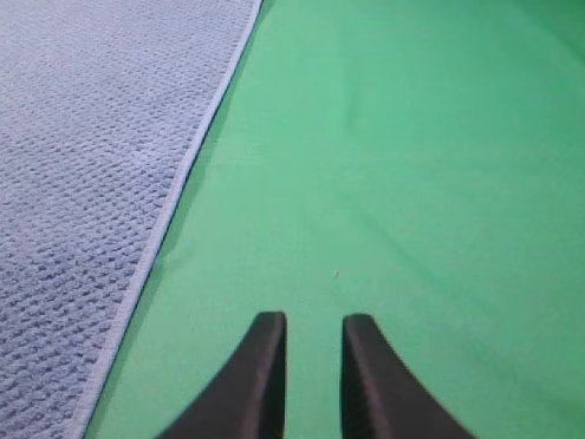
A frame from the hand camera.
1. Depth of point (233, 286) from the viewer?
35 centimetres
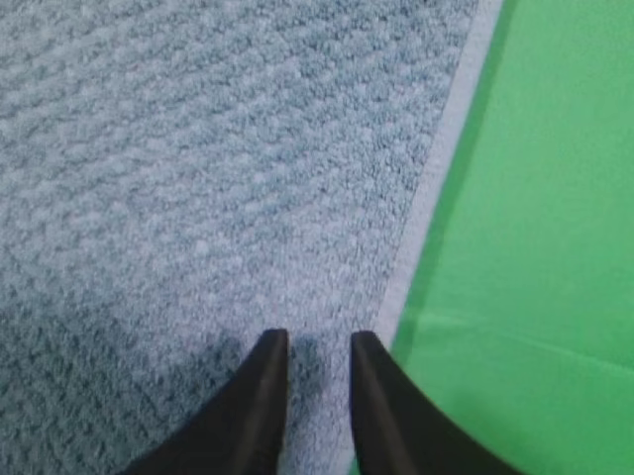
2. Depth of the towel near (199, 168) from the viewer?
17 centimetres
